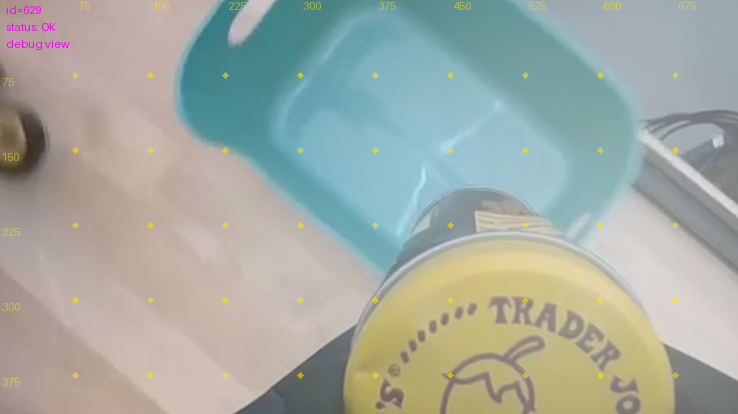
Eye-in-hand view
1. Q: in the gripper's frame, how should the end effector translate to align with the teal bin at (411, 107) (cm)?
The offset is 3 cm left and 3 cm up.
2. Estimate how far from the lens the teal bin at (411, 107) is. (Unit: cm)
About 31 cm from the camera.
